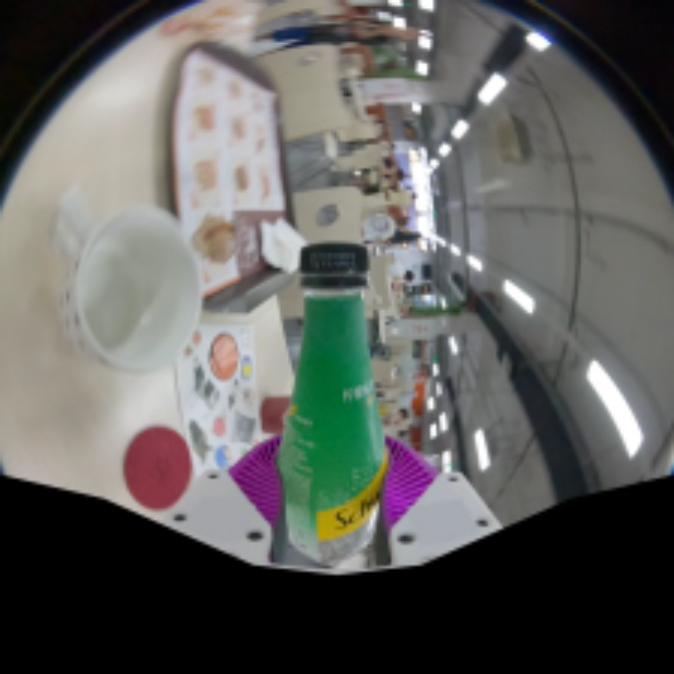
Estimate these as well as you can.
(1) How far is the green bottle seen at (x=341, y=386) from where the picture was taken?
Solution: about 8.8 centimetres
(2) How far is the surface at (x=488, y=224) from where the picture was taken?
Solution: about 511.1 centimetres
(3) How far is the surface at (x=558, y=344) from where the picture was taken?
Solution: about 306.2 centimetres
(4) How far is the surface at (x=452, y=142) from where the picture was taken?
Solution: about 545.6 centimetres
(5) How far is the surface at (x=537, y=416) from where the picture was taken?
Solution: about 283.7 centimetres
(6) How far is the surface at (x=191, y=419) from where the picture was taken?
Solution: about 22.9 centimetres
